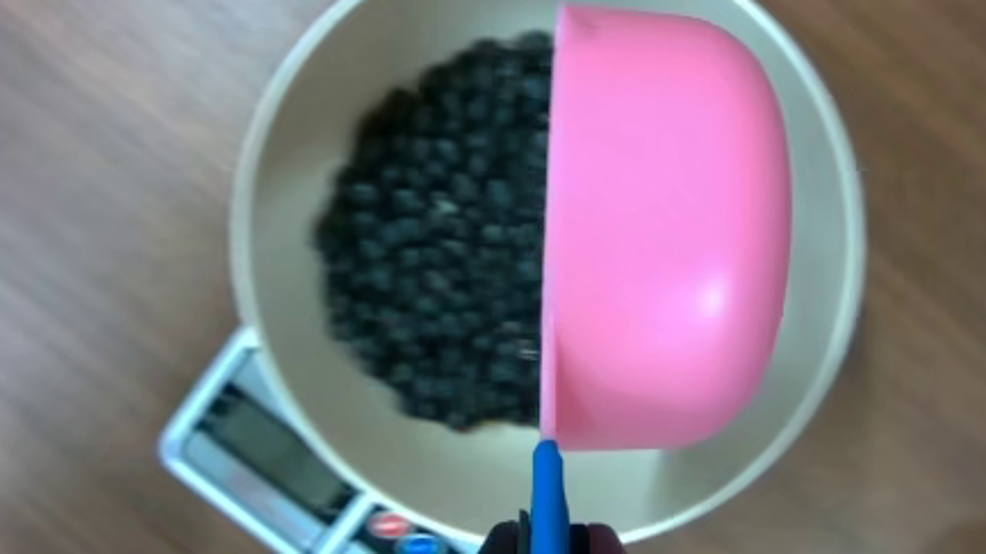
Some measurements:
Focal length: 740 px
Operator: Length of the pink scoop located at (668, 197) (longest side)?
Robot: around 6.9 cm
